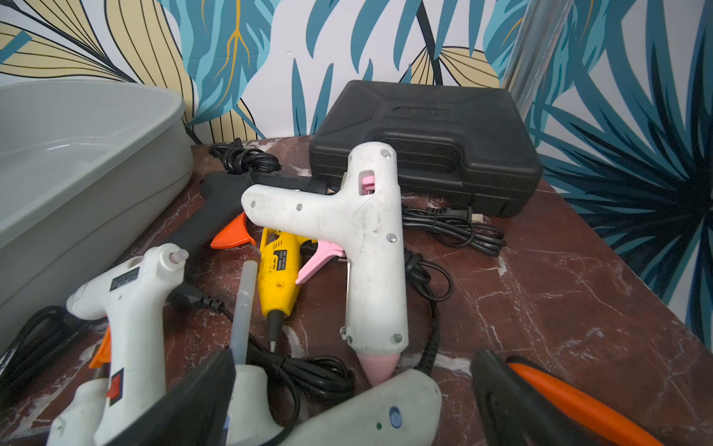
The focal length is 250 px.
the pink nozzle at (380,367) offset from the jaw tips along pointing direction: 4.7 cm
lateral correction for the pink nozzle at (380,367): right
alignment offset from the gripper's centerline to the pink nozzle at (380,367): right by 1.9 cm, down by 7.0 cm
